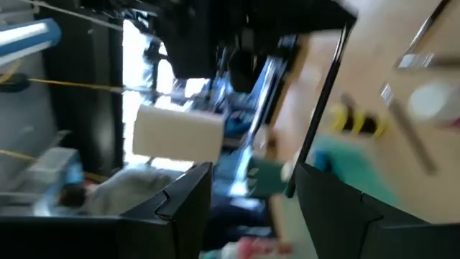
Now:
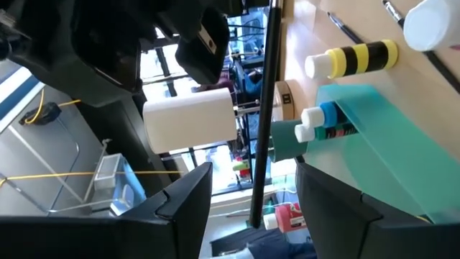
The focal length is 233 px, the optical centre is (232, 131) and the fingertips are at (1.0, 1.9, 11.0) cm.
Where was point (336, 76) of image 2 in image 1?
[334, 130]
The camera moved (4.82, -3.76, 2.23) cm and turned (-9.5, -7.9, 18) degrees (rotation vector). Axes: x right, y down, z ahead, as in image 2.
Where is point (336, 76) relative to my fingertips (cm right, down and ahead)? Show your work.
Match in image 1: (334, 130)
Lens distortion: small
Corrected for the turn = (334, 130) rotated by (9.5, 7.9, -18) degrees = (366, 50)
Parallax in x = 366 − 336 = 30 px
Pixels from centre = 366 − 232 = 134 px
Depth = (focal length × move right − pixels from centre × move ahead) / parallax = (233 × 4.82 − 134 × 2.23) / 30 = (1123.06 − 298.82) / 30 = 824.24 / 30 = 27.5 cm
Right of the camera = (x − centre x) × depth / focal length = (336 − 232) × 27.5 / 233 = 12.3 cm
Down from the camera = (y − centre y) × depth / focal length = (76 − 131) × 27.5 / 233 = -6.5 cm
From the fingertips = (right, down, depth) − fingertips = (12.3, -6.5, 27.5) − (1.0, 1.9, 11.0) = (11.3, -8.4, 16.5) cm
Would closing now pinch that exact spot? no
